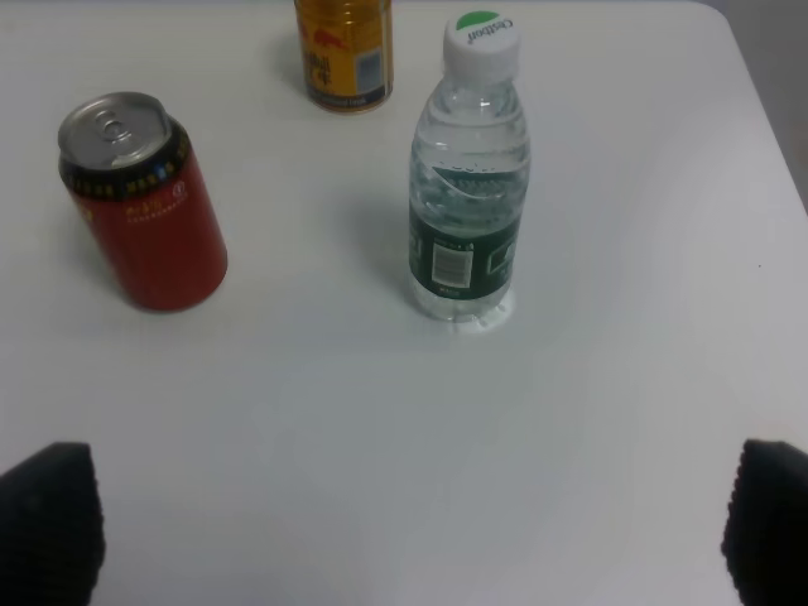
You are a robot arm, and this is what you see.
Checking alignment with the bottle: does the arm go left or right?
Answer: Right.
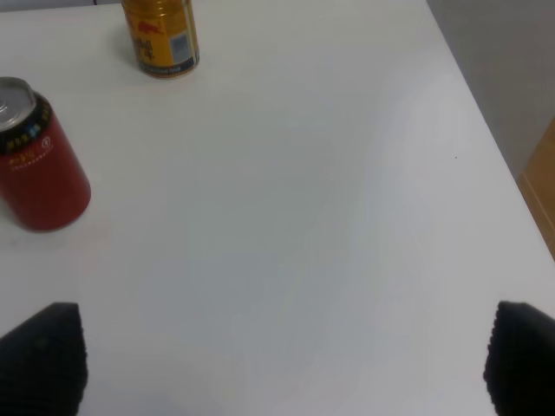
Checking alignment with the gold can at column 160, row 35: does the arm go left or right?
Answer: Left.
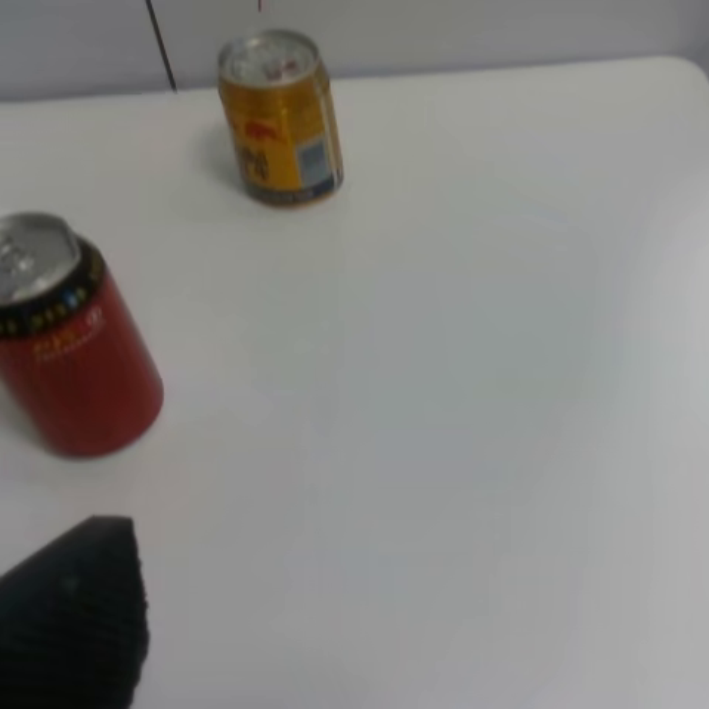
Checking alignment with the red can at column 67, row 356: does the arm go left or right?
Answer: Left.
